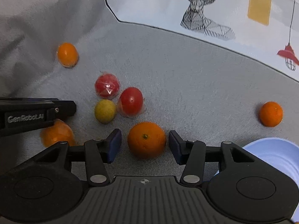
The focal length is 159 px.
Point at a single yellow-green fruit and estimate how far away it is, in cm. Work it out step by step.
Position in the image: (105, 110)
Edges: (105, 99), (105, 124)
Apparent size = 124 - 99 = 25 px
True size ~ 2.8 cm
Distance from the camera = focal length * true size / apparent size = 159 * 2.8 / 25 = 17.8 cm
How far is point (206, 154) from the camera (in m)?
0.086
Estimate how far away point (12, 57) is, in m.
0.165
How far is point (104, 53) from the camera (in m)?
0.259
